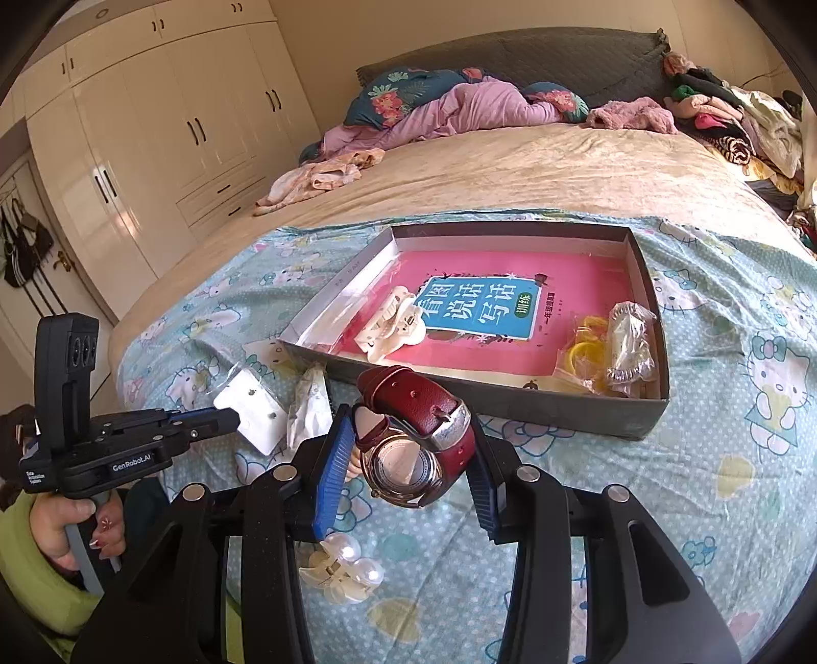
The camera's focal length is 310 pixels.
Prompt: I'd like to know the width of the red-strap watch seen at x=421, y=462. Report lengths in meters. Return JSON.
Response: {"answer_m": 0.039}

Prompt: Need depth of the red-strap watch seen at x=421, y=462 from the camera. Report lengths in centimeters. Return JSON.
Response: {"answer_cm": 9.7}

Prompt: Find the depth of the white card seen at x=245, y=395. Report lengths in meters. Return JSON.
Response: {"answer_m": 0.214}

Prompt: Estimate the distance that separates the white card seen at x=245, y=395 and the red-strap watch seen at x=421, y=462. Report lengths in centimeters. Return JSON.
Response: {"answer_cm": 17.3}

